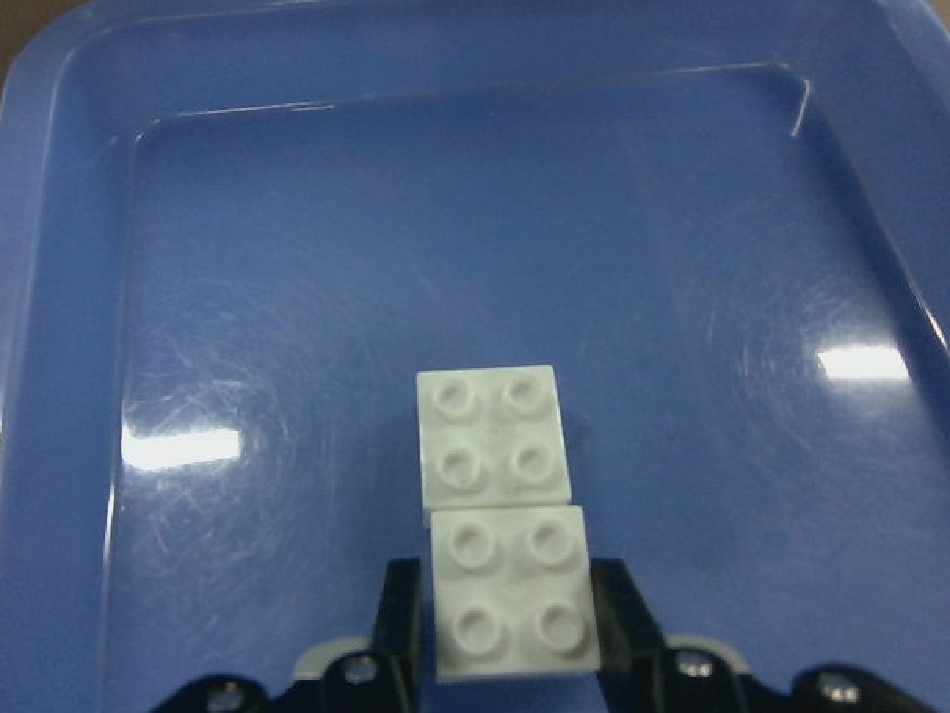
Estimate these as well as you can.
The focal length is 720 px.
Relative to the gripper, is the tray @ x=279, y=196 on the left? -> Yes
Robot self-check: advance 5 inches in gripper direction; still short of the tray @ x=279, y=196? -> No
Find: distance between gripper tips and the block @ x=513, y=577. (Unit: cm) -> 2.1 centimeters
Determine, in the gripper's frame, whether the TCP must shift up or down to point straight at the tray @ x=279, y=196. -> Up
